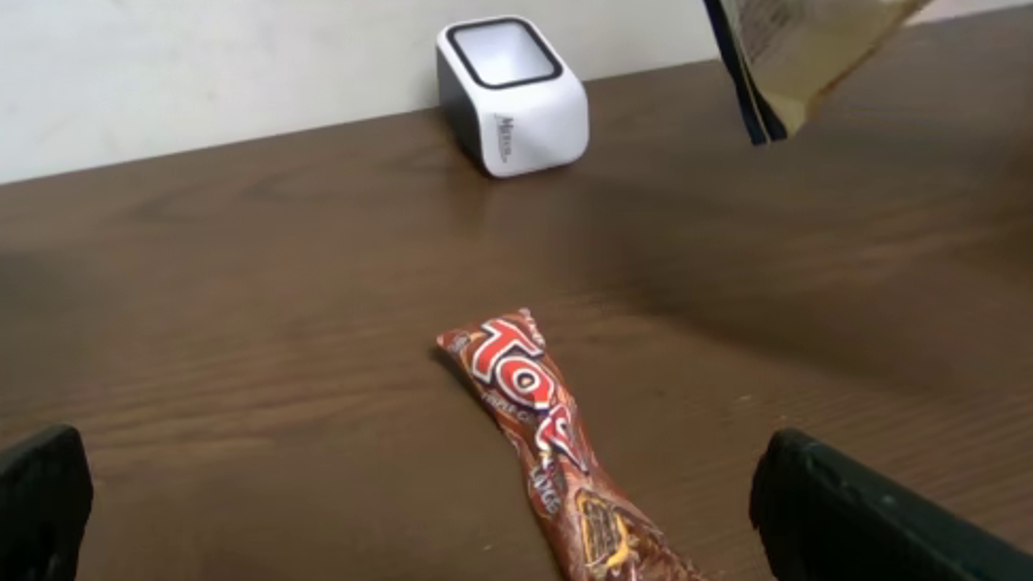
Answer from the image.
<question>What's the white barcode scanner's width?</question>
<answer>About 10.7 cm</answer>
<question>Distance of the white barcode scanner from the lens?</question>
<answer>About 49.6 cm</answer>
